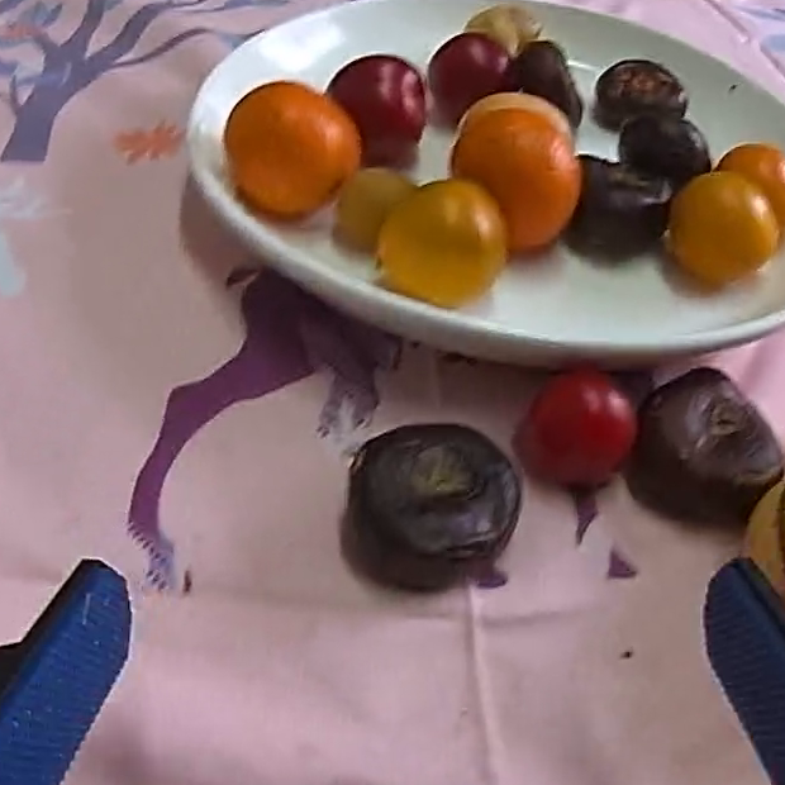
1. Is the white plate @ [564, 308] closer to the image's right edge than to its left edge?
Yes.
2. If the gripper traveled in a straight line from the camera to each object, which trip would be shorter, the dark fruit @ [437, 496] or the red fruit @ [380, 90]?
The dark fruit.
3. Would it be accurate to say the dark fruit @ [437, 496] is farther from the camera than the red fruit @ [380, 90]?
No.
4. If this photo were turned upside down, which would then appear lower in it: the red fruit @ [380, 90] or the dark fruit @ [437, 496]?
The red fruit.
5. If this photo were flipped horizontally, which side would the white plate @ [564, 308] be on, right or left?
Left.
